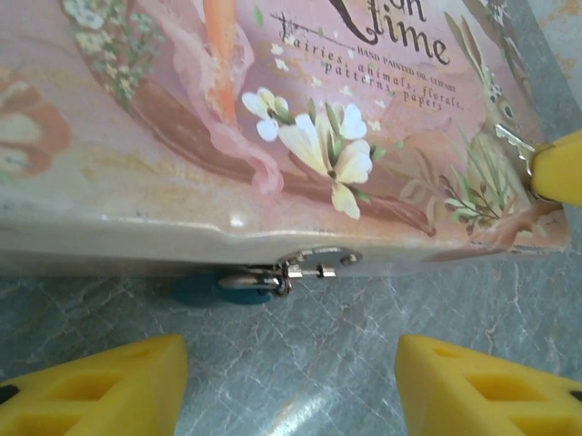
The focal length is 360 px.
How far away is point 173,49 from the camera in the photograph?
6.9 cm

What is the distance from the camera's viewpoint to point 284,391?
0.153 meters

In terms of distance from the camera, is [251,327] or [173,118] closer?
[173,118]

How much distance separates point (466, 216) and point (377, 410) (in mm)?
117

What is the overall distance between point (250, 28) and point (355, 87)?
0.032m

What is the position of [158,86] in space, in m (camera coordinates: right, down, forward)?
(-0.024, -0.024, 0.066)

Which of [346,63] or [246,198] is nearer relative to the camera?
[246,198]

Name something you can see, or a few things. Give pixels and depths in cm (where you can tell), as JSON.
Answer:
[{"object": "pink illustrated tin", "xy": [273, 136], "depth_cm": 7.7}, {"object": "metal hasp", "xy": [314, 263], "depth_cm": 9.3}, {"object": "key", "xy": [513, 140], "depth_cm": 13.9}, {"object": "small blue-teal padlock", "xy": [205, 289]}]

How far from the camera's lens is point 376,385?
17.8cm

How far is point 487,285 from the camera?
0.820 ft

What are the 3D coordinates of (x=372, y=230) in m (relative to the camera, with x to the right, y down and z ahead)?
(0.020, 0.003, 0.085)

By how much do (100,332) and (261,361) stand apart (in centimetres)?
6.4

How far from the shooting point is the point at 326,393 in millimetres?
163

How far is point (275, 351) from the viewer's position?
15.6 centimetres

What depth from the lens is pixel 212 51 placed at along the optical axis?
7.4cm

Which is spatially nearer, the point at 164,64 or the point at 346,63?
the point at 164,64

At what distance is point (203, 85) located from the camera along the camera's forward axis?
71 mm

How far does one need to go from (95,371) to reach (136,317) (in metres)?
0.063
